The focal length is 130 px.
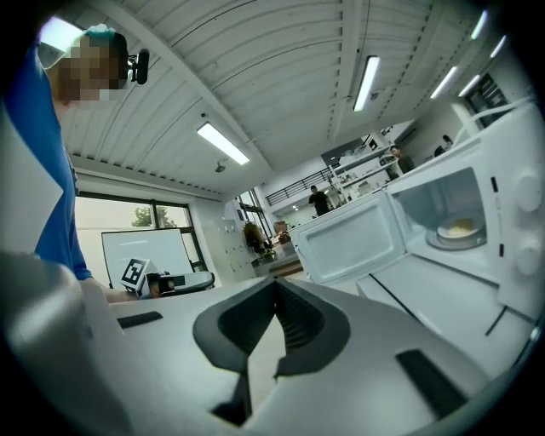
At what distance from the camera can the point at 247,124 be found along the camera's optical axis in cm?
190.3

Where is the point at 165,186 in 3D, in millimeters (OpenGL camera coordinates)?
(-2192, 605, -2113)

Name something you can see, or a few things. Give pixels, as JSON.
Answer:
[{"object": "plate", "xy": [460, 227]}]

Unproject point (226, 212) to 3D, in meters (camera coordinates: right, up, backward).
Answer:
(-1.570, 0.113, -4.064)

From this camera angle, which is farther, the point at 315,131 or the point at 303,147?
the point at 303,147

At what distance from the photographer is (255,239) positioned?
4.00 metres

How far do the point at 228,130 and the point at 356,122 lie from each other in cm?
321.3

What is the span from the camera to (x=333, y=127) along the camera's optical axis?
256.1cm

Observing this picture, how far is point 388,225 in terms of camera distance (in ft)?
1.10

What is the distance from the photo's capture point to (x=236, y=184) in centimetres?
381.7

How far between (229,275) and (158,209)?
207.7 cm

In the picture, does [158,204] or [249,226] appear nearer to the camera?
[158,204]

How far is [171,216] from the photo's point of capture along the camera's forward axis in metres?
2.47

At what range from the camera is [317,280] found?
1.302 feet

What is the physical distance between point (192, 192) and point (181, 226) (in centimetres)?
85.9

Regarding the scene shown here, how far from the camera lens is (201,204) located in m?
3.12

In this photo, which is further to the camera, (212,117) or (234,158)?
(234,158)

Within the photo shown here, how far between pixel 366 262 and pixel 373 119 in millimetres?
4493
